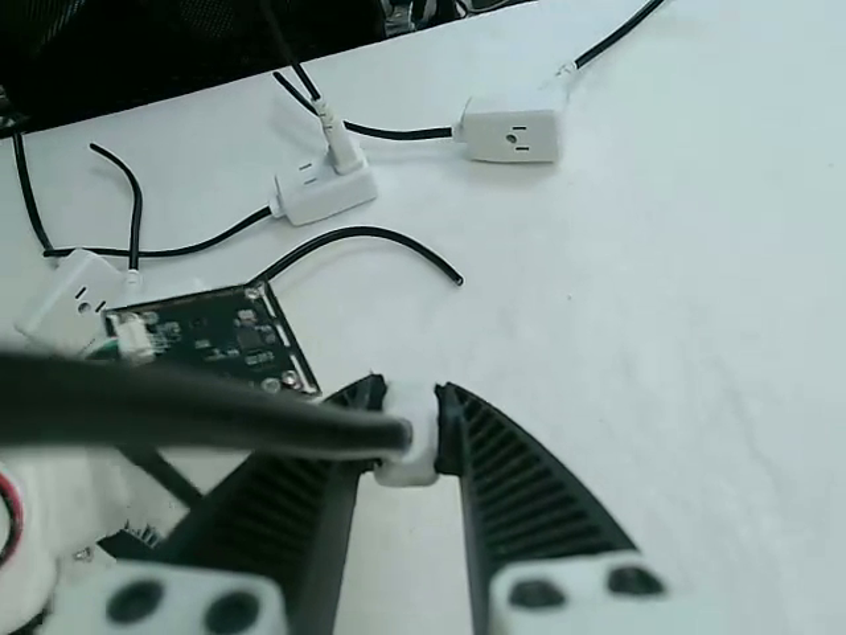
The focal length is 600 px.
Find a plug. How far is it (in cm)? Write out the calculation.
Position in the image: (509, 128)
Edge pixels: (456, 126), (561, 126)
Size in pixels = 561 - 456 = 105 px
True size ~ 4.7 cm
Depth = focal length * true size / size in pixels = 600 * 4.7 / 105 = 26.9 cm
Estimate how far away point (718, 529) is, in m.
0.189
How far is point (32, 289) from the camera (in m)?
0.323
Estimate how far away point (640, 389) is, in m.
0.218
